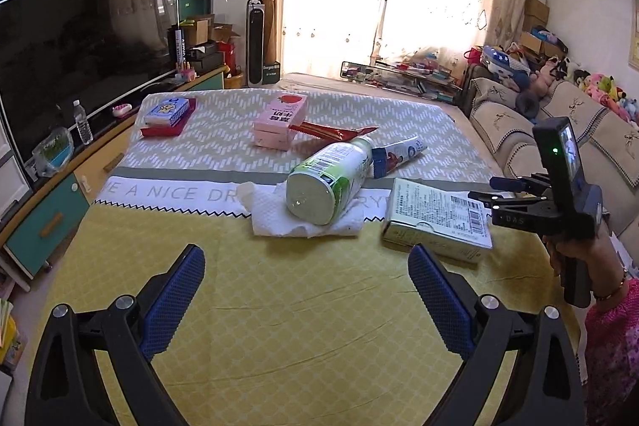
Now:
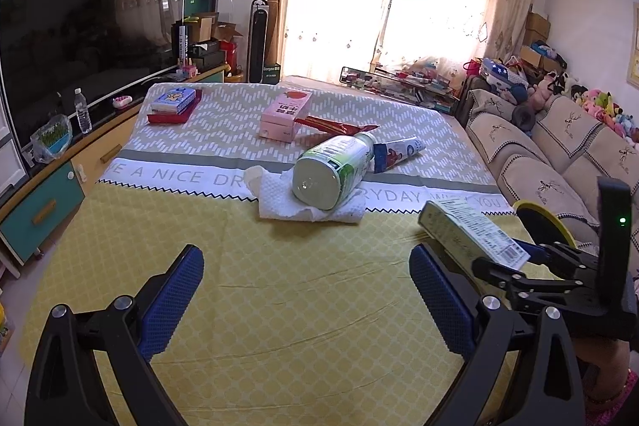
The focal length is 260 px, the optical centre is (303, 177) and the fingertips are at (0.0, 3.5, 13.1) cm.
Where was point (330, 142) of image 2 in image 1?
[325, 152]
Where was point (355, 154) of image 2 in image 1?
[350, 165]
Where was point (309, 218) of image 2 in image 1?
[304, 235]
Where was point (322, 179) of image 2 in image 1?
[316, 194]
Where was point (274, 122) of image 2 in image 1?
[267, 130]
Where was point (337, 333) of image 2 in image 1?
[334, 354]
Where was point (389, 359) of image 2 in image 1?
[387, 378]
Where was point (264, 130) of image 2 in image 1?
[259, 139]
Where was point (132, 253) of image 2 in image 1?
[129, 276]
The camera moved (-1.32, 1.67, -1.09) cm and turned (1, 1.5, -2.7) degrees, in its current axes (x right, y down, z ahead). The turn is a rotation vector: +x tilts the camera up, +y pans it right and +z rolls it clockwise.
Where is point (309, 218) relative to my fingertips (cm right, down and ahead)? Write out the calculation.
Same point in image 1: (304, 235)
Lens distortion: small
Corrected for the turn = (304, 235) rotated by (-1, -1.5, 2.7) degrees = (294, 240)
Parallax in y = 240 - 218 = 22 px
Pixels from centre = 240 - 177 = 63 px
Depth = (focal length × move down - pixels from centre × move ahead) / parallax = (260 × 1.67 - 63 × (-1.09)) / 22 = (434.2 - (-68.67)) / 22 = 502.87 / 22 = 22.9 cm
Right of the camera = (x - centre x) × depth / focal length = (309 - 303) × 22.9 / 260 = 0.5 cm
Down from the camera = (y - centre y) × depth / focal length = (218 - 177) × 22.9 / 260 = 3.6 cm
Offset = (right, down, depth) - fingertips = (0.5, 3.6, 22.9) - (0.0, 3.5, 13.1) = (0.5, 0.1, 9.8) cm
Would closing now pinch that exact spot? no
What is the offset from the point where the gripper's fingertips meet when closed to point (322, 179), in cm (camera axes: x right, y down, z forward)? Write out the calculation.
Same point in image 1: (316, 194)
Lens distortion: small
Corrected for the turn = (316, 194) rotated by (-1, -1.5, 2.7) degrees = (308, 199)
Parallax in y = 199 - 179 = 20 px
Pixels from centre = 199 - 177 = 22 px
Depth = (focal length × move down - pixels from centre × move ahead) / parallax = (260 × 1.67 - 22 × (-1.09)) / 20 = (434.2 - (-23.98)) / 20 = 458.18 / 20 = 22.9 cm
Right of the camera = (x - centre x) × depth / focal length = (322 - 303) × 22.9 / 260 = 1.7 cm
Down from the camera = (y - centre y) × depth / focal length = (179 - 177) × 22.9 / 260 = 0.2 cm
Offset = (right, down, depth) - fingertips = (1.7, 0.2, 22.9) - (0.0, 3.5, 13.1) = (1.7, -3.3, 9.8) cm
Would closing now pinch that exact spot? no
